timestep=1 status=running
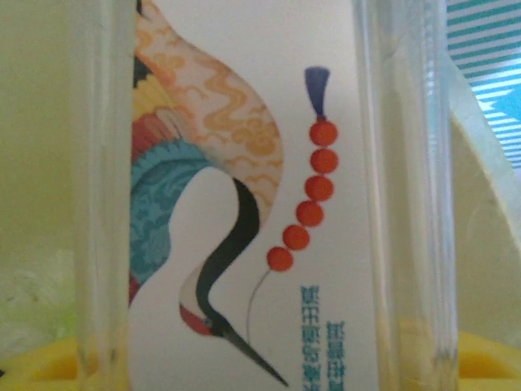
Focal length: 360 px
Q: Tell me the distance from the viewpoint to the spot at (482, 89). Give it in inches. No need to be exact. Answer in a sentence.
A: The depth of the spot at (482, 89) is 9 inches.
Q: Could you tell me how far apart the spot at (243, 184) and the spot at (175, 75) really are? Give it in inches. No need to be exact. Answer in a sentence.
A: The vector from the spot at (243, 184) to the spot at (175, 75) has a length of 1 inch.
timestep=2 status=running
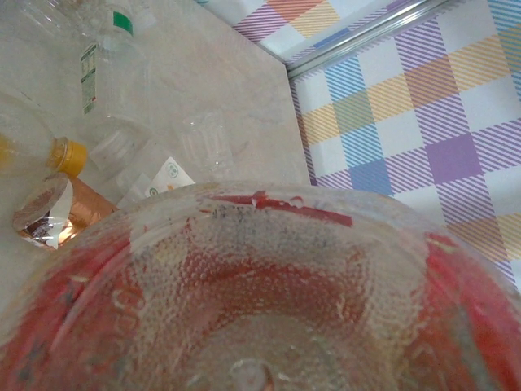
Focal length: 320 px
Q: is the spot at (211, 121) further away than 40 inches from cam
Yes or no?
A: No.
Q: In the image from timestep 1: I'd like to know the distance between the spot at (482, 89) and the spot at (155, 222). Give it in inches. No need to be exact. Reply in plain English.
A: Straight-line distance, the spot at (482, 89) to the spot at (155, 222): 10 inches.
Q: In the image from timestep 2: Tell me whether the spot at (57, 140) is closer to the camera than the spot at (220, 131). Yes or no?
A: Yes.
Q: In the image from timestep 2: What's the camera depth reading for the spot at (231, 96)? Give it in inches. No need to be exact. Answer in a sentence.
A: The spot at (231, 96) is at a depth of 22 inches.
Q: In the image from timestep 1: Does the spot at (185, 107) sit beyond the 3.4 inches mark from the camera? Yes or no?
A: No.
